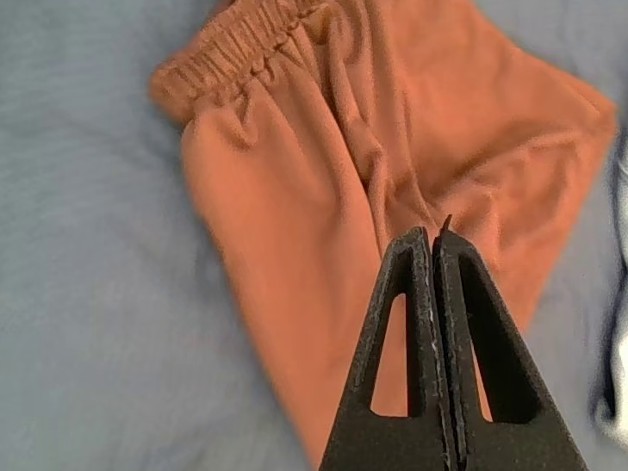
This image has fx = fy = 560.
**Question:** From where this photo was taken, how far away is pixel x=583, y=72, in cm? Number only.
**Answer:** 57

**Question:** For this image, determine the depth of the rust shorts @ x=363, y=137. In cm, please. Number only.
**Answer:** 40

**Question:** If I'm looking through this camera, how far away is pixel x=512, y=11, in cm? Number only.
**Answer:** 53

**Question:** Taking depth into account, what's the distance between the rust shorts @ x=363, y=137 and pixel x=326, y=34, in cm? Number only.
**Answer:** 8

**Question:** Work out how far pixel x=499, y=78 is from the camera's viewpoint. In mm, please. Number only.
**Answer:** 499

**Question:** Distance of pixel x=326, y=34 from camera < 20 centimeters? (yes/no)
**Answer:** no

